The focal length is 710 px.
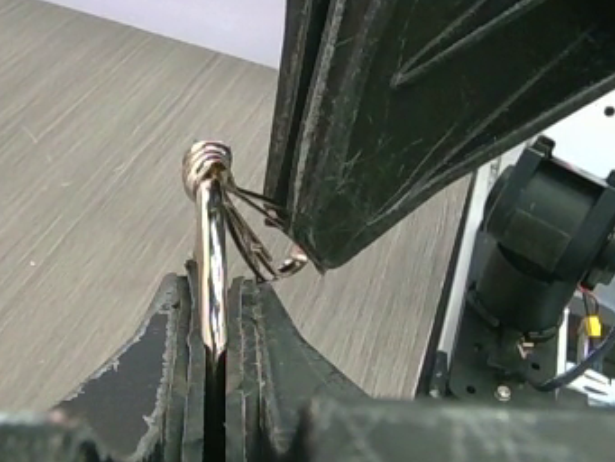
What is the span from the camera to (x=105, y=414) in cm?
8.1

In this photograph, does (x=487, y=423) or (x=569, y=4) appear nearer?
(x=487, y=423)

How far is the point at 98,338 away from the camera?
1.544 feet

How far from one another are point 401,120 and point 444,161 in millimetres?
15

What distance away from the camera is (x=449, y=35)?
0.415 feet

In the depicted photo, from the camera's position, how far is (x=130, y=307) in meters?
0.496

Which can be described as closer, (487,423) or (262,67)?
(487,423)

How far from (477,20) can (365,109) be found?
1.02 inches

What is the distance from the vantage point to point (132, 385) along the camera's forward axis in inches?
3.56

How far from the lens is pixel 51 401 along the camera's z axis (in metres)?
0.429

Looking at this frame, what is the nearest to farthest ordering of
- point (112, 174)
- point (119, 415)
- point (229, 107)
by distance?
1. point (119, 415)
2. point (112, 174)
3. point (229, 107)

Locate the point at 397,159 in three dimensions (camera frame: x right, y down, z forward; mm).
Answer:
(16, -13, 132)

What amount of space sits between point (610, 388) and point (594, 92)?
431 millimetres

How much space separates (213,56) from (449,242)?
347 millimetres

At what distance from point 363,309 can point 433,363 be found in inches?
2.49

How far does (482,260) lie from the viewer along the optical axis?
0.574m

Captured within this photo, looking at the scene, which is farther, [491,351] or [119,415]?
[491,351]

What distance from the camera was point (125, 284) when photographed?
51.0 cm

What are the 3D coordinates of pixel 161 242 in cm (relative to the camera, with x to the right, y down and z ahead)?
(-11.5, 0.9, 54.9)

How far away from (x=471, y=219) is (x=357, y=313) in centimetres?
16.2

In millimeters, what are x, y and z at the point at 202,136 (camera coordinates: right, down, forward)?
(-99, -90, 663)

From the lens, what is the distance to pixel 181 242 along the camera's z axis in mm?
552

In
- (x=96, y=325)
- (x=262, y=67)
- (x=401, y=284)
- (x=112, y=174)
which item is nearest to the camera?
(x=96, y=325)
